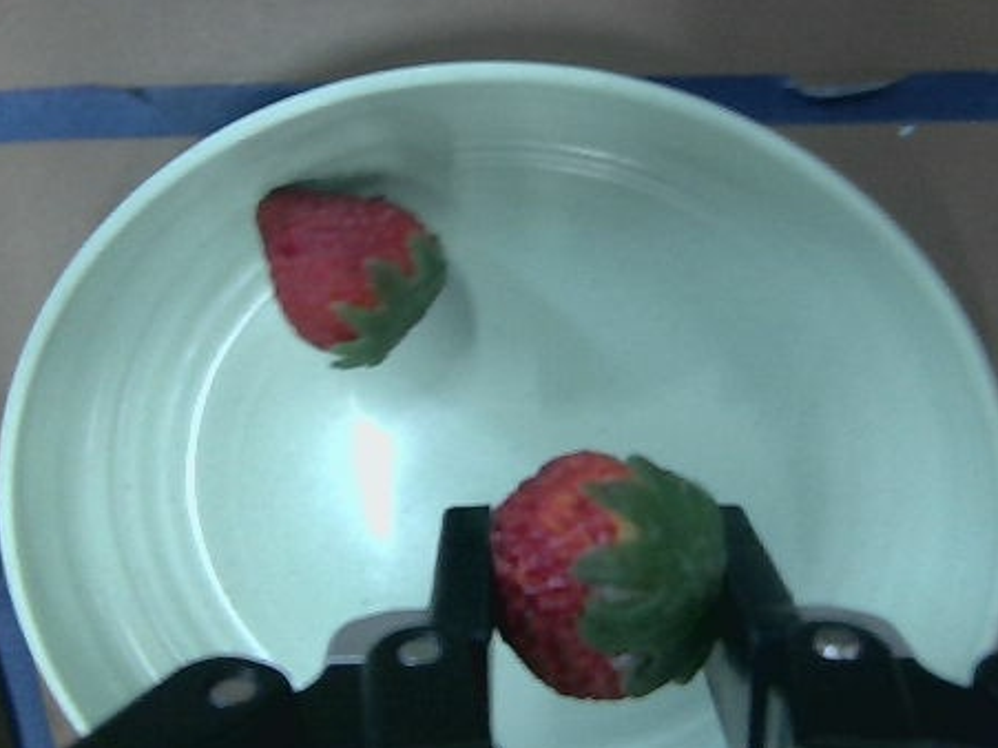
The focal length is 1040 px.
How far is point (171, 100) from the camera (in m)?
0.197
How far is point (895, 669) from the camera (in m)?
0.107
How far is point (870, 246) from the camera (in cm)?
18.2
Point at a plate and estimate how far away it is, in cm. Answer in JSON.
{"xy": [676, 295], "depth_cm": 20.3}
